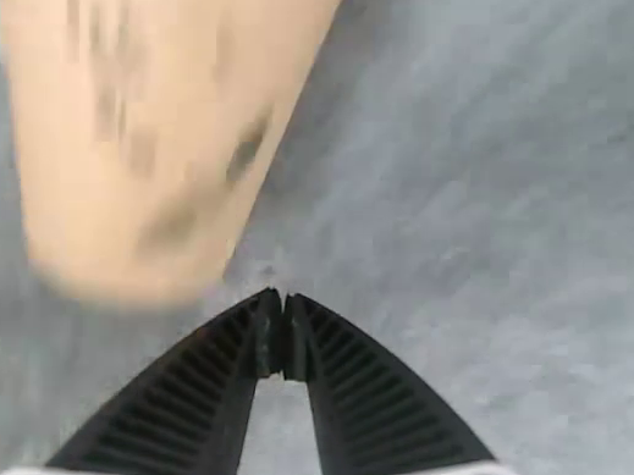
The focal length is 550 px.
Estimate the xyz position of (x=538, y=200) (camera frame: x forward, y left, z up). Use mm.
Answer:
(175, -71, 12)

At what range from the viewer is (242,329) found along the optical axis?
0.395 ft

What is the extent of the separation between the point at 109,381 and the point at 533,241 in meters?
0.157

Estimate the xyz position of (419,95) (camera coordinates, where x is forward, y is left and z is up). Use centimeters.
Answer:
(15.8, -3.0, 4.1)

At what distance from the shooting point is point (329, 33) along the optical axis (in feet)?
0.492

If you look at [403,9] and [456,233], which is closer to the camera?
[403,9]

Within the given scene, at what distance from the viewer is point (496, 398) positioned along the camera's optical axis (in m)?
0.213

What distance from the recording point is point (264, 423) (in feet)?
0.704

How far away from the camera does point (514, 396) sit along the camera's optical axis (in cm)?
21.2

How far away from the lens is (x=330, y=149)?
0.166m

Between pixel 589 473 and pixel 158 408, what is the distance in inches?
8.25

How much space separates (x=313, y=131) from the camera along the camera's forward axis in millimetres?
163

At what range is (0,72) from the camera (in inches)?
6.08

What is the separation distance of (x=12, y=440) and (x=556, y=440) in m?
0.212

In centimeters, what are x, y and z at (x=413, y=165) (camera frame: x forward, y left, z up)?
(16.9, -3.0, 2.2)

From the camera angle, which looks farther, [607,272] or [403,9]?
[607,272]

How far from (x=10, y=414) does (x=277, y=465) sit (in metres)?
0.103

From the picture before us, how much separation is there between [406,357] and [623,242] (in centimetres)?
8.4

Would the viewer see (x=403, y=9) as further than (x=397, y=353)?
No

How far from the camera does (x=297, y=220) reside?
17.7 centimetres

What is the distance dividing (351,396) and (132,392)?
38 mm
